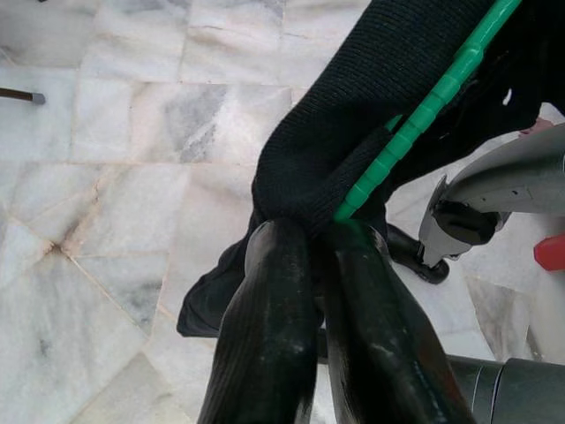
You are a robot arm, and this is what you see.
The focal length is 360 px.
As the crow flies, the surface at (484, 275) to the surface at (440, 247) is 12.1 inches.
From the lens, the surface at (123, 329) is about 27.7 inches away.
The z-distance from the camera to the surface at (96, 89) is 34.9 inches.
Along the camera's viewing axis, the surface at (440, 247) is 21.3 inches out.
